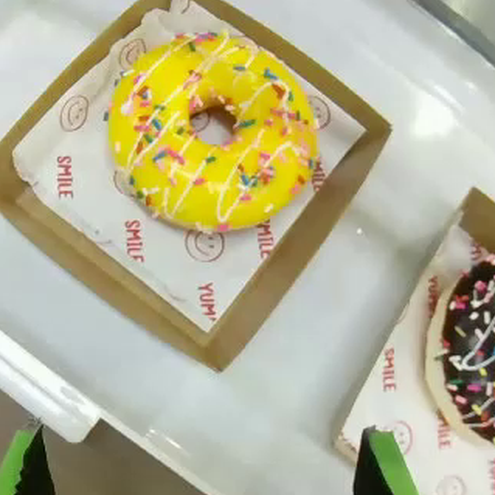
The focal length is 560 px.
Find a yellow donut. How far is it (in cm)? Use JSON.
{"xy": [196, 183], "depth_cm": 22.1}
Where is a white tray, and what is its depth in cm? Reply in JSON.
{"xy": [244, 432], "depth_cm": 23.9}
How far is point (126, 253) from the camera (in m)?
0.246
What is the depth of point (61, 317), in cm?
24.0
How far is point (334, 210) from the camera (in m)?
0.233
